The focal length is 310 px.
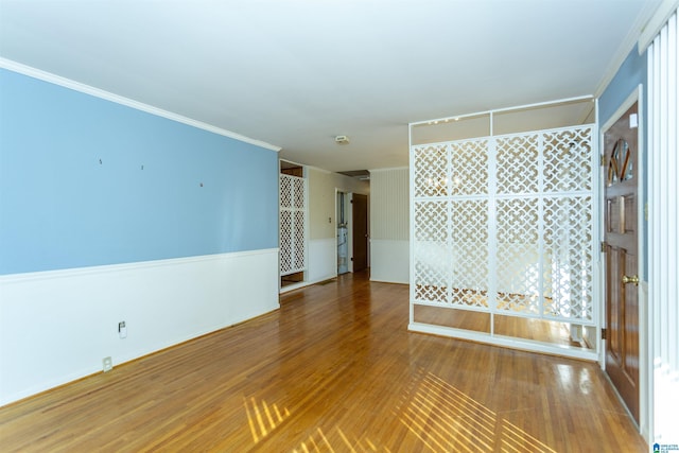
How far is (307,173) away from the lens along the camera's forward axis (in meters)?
6.43

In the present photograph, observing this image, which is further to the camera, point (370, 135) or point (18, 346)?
point (370, 135)

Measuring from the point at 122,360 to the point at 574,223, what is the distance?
4.71 meters

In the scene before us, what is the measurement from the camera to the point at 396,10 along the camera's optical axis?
172 centimetres

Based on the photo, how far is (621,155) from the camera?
236 cm

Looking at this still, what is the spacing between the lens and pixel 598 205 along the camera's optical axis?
2895 millimetres

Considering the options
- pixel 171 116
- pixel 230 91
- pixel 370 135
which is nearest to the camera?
pixel 230 91

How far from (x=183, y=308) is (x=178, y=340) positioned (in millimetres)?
336

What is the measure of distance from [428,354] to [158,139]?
3.52m

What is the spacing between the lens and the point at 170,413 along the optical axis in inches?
86.1

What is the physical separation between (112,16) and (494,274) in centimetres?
378

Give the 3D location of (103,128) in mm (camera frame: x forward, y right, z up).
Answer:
(2781, -2105, 871)

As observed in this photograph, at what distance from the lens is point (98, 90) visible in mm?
2707

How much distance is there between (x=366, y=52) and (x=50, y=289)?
3013 millimetres

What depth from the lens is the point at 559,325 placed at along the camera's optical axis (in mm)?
3885

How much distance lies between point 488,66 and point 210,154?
307 cm

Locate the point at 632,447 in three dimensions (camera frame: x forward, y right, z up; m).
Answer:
(1.80, 1.69, -1.27)

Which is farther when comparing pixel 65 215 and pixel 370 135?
pixel 370 135

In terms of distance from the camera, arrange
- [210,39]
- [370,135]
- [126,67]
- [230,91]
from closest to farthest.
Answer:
[210,39]
[126,67]
[230,91]
[370,135]

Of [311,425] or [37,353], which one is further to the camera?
[37,353]

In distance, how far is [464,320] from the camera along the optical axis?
4.12 meters

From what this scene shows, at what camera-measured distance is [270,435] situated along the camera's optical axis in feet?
6.35

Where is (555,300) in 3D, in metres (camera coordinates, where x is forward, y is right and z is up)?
(3.12, 2.16, -0.74)
